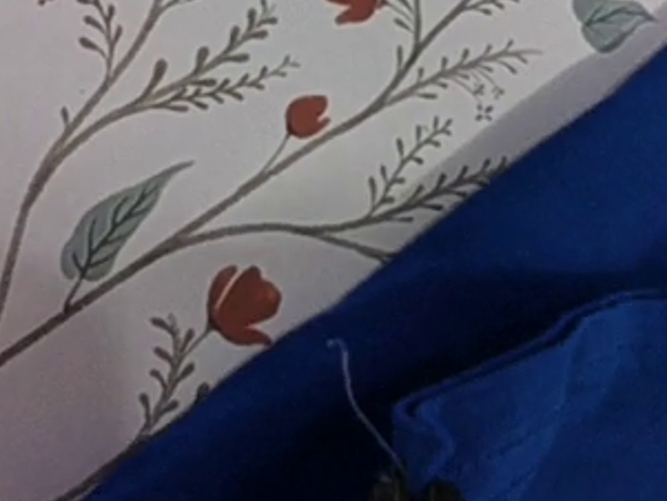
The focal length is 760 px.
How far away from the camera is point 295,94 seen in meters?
0.156

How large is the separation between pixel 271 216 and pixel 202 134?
0.021m

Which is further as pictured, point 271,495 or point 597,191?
point 597,191

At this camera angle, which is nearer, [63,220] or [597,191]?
[63,220]

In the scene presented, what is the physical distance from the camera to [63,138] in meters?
0.136

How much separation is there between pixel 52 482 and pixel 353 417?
0.191 ft

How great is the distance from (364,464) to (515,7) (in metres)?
0.117

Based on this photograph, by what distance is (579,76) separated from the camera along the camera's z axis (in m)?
0.187

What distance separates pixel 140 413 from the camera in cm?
13.7

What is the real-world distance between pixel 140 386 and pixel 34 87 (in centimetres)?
5.9

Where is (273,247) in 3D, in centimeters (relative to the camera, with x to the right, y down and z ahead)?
(-1.2, -0.1, 15.0)

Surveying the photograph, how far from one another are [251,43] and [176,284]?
52mm

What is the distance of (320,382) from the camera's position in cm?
14.4

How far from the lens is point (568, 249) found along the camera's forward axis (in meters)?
0.169

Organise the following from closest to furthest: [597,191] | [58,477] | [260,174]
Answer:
1. [58,477]
2. [260,174]
3. [597,191]

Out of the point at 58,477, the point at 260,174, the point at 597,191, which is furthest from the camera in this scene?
the point at 597,191

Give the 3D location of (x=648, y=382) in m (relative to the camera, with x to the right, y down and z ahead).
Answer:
(0.072, 0.033, 0.165)

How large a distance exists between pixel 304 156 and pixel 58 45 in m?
0.055

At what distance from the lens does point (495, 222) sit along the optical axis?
0.162m

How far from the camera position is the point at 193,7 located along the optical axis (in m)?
0.149

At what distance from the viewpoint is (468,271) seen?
0.519 ft

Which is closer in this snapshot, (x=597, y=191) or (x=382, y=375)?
(x=382, y=375)

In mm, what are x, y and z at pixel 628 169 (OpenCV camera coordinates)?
(74, -19, 180)
